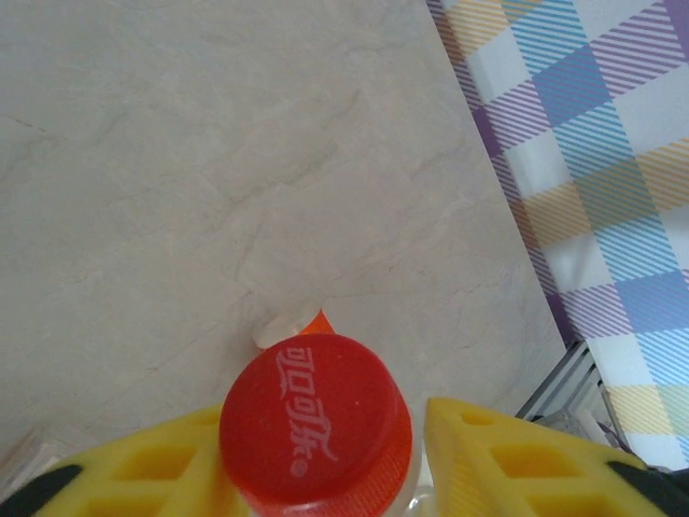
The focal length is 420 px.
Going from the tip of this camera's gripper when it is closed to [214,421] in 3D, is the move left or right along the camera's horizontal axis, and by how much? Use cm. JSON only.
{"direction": "left", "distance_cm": 2.4}

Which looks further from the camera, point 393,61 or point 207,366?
point 393,61

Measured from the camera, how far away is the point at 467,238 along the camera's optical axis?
1.901ft

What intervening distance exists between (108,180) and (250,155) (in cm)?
12.8

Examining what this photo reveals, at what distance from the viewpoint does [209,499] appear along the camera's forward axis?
0.060 m

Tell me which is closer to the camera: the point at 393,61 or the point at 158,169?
the point at 158,169

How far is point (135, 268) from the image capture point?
31.0 cm

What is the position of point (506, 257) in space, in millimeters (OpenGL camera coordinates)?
(251, 3, -630)

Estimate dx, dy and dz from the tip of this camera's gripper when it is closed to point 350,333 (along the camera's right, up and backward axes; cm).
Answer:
(1.1, -3.7, -32.4)

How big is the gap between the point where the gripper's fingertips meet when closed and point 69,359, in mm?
253

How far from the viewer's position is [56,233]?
28.5 cm

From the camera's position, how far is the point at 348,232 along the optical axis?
1.467ft

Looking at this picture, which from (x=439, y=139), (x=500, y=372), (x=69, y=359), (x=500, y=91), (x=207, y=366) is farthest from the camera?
(x=500, y=91)

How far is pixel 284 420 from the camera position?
0.229ft

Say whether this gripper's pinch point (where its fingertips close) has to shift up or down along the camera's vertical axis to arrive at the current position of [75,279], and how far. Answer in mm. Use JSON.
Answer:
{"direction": "up", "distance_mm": 22}

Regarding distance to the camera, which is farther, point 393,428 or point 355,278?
point 355,278

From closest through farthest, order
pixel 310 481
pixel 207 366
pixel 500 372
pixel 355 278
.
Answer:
pixel 310 481
pixel 207 366
pixel 355 278
pixel 500 372

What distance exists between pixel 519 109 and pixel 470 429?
28.72 inches

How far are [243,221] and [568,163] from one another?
54.3cm

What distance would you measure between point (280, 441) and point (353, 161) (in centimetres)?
43.6

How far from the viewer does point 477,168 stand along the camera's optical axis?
641 mm

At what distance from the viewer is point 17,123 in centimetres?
28.7

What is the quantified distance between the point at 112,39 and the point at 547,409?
67.0cm

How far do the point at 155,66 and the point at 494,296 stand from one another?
487 mm

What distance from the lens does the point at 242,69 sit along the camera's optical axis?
414mm

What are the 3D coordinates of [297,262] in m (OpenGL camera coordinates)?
(-0.038, -0.002, -0.399)

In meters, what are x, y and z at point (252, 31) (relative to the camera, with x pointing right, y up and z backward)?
(-0.089, 0.236, -0.434)
